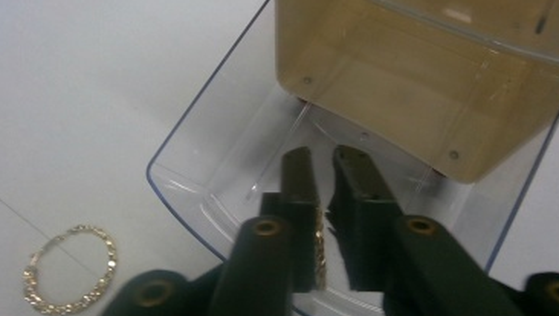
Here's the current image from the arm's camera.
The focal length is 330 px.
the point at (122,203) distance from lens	7.5 in.
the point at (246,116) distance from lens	8.5 in.
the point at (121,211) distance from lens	7.4 in.
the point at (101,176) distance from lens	7.8 in.
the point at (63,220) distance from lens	7.4 in.
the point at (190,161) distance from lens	7.9 in.
